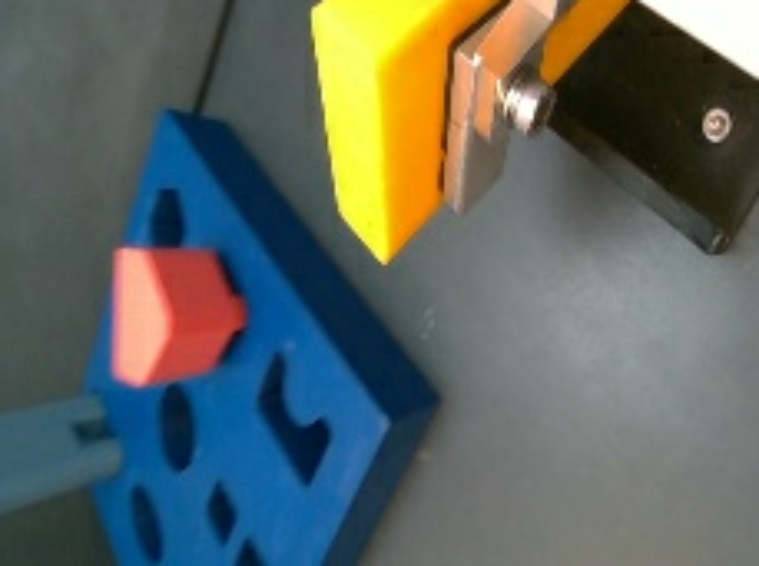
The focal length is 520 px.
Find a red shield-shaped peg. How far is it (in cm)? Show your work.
Position in the image: (174, 316)
Opposite edges: (114, 317), (246, 317)
Apparent span = 246 - 114 = 132 px
Actual span ≈ 6.9 cm
Depth = focal length * actual span / apparent span = 520 * 6.9 / 132 = 27.2 cm
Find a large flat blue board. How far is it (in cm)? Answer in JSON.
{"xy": [246, 388], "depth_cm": 29.5}
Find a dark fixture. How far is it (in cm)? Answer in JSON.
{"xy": [667, 130], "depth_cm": 21.3}
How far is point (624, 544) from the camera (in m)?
0.228
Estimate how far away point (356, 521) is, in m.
0.273
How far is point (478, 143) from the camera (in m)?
0.135
